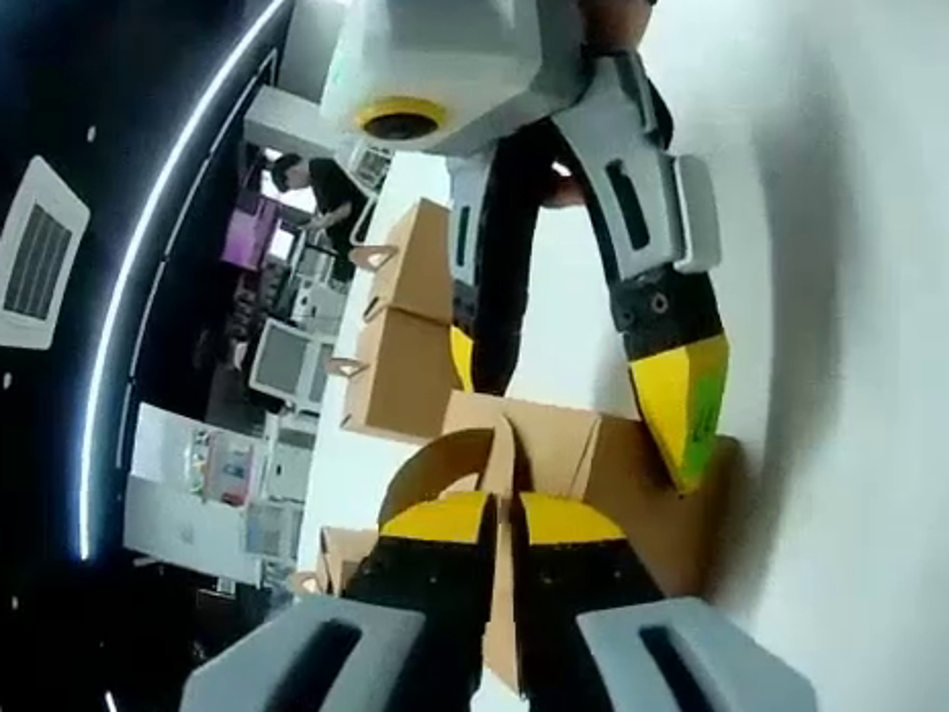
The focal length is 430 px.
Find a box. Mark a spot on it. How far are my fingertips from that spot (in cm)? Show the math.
Where the fingertips would meet: pixel (483, 460), depth ≈ 12.4 cm
Box: pixel (399, 375), depth ≈ 32.6 cm
Ahead = object depth − fingertip depth = 32.6 − 12.4 = 20.2 cm
Right of the fingertips ≈ -6.9 cm
Down from the fingertips ≈ 1.2 cm
Total distance = √(ahead² + right² + down²) = √(20.2² + (-6.9)² + 1.2²) = 21.4 cm
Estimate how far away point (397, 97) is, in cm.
10.9
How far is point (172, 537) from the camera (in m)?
3.325
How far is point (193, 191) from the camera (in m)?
4.133
